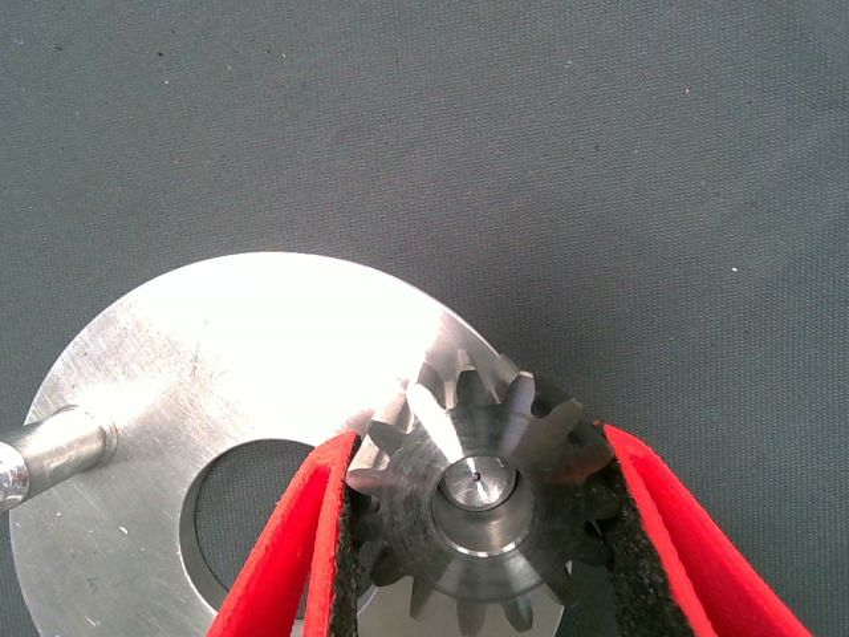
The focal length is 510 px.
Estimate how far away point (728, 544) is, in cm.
6.7
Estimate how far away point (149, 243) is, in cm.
11.8
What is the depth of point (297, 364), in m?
0.11
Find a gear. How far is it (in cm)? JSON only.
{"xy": [491, 494], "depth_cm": 7.8}
